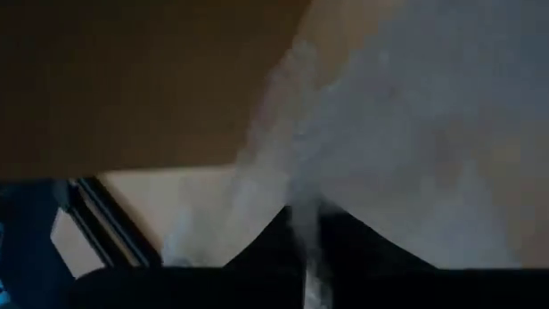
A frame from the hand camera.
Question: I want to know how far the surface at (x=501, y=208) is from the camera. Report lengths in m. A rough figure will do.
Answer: Approximately 0.20m

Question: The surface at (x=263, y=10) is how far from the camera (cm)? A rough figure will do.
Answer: Approximately 23cm

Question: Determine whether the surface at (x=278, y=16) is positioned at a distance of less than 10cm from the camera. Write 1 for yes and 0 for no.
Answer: 0

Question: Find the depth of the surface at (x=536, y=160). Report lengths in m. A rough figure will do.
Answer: Approximately 0.19m

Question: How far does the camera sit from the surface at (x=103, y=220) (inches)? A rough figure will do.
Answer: Approximately 15in

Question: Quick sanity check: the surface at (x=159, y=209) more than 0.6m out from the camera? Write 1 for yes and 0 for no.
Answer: 0

